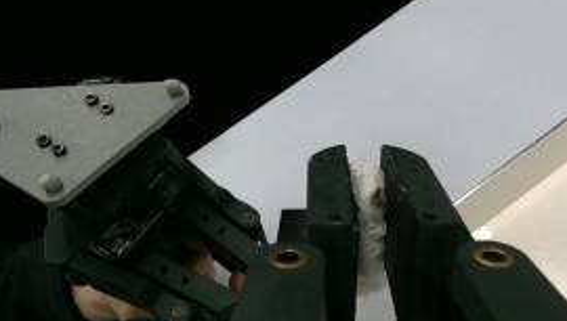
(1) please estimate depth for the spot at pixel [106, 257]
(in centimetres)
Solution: ~18.7 cm
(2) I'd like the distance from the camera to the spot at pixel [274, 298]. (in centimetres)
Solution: ~6.2 cm
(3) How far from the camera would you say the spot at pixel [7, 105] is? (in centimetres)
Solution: ~16.3 cm
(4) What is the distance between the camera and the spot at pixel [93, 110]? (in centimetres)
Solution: ~16.2 cm
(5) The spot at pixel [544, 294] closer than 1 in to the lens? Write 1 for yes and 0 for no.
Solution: 0
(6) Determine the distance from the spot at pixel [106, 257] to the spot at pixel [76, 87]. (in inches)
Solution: ~2.7 in
